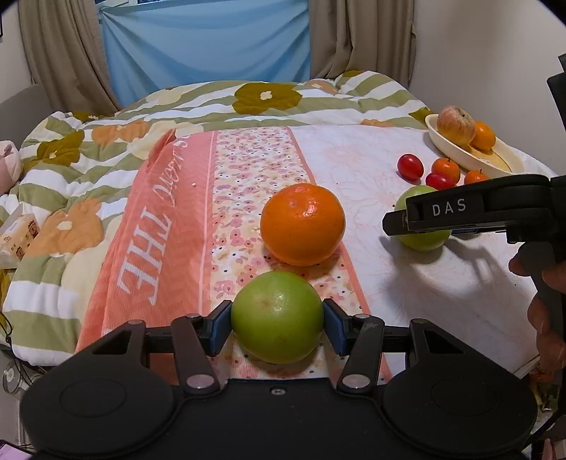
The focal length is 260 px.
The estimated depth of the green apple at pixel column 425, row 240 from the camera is 184 mm.
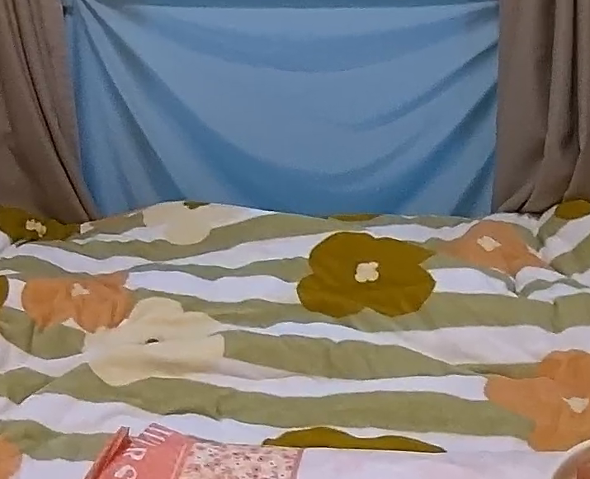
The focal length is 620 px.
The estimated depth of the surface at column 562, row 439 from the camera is 770 mm.
